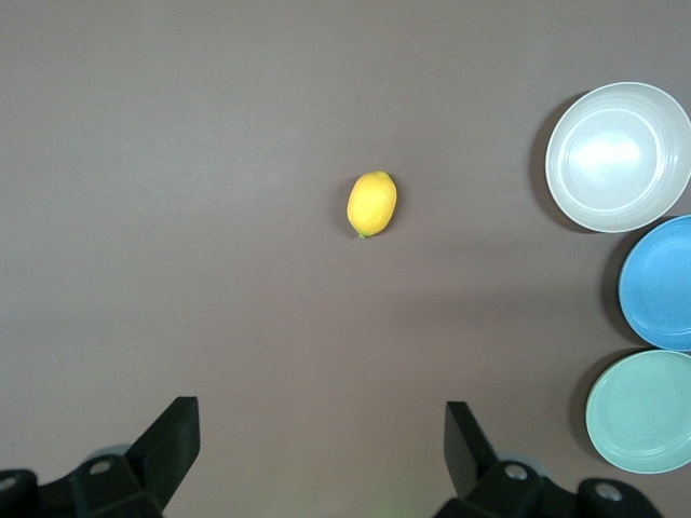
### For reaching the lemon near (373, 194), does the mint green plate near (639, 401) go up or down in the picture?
up

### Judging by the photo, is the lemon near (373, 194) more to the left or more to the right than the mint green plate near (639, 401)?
left

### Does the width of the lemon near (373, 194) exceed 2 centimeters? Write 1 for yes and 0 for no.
1

